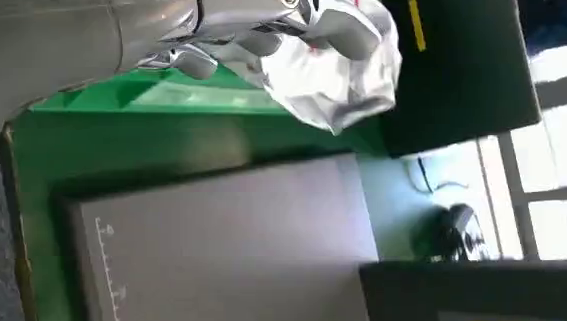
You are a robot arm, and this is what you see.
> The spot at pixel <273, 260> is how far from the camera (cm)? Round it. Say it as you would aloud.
forty-one centimetres
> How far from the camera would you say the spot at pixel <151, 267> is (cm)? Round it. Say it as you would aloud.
thirty-three centimetres
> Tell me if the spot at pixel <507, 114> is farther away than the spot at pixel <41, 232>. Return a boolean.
true
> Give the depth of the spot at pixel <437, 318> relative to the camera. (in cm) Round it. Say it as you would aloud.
forty-four centimetres
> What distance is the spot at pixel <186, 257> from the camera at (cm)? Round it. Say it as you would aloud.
thirty-five centimetres
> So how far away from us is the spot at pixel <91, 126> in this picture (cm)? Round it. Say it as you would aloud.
thirty-four centimetres
